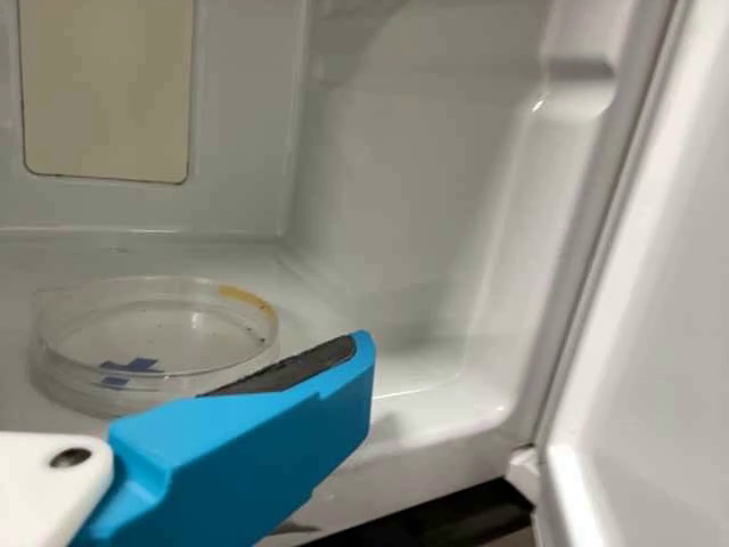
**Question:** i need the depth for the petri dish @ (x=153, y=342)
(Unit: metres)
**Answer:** 0.227

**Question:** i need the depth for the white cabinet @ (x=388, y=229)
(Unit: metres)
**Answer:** 0.296

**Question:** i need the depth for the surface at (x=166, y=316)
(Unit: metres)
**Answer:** 0.246

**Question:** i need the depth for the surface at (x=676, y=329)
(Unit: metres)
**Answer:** 0.154

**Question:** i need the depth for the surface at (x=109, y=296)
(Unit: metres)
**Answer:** 0.244

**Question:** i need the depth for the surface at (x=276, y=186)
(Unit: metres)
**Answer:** 0.407

